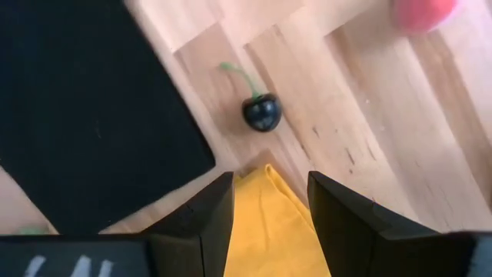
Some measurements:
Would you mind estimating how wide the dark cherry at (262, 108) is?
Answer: 2.3 cm
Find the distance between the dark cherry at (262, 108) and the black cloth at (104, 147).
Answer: 11.3 cm
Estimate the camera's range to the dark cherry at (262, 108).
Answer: 15.3 cm
